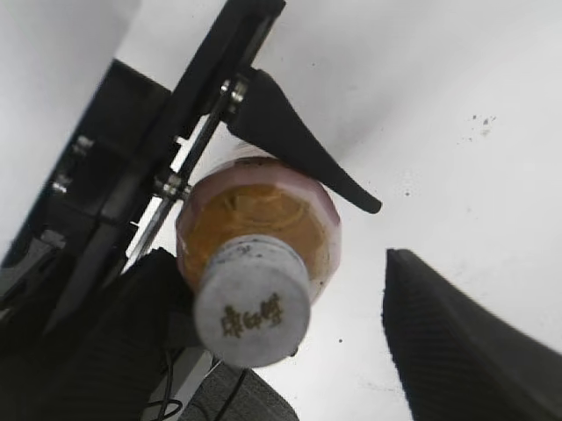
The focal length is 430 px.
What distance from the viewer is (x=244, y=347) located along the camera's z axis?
0.336 feet

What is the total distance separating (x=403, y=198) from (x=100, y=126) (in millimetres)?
246

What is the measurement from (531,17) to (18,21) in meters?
0.334

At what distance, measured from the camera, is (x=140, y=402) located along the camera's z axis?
98mm

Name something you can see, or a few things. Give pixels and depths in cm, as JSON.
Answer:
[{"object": "cap", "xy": [253, 302], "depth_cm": 10.1}]

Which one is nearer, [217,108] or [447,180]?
[217,108]

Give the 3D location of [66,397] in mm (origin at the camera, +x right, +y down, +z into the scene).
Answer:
(-32, 30, 64)

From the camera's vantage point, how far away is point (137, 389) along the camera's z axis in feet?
0.314

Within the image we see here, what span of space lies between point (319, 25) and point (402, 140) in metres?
0.101

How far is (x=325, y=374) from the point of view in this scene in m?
0.344

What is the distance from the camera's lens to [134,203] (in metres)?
0.127

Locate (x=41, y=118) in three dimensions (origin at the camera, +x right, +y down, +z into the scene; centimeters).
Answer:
(-4.0, -1.2, 7.1)

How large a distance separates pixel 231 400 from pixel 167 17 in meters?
1.020

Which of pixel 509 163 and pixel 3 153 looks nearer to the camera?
pixel 3 153

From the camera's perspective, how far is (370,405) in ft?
1.146

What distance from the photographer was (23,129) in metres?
0.070

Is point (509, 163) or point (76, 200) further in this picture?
point (509, 163)

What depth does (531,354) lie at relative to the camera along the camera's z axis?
0.072 m
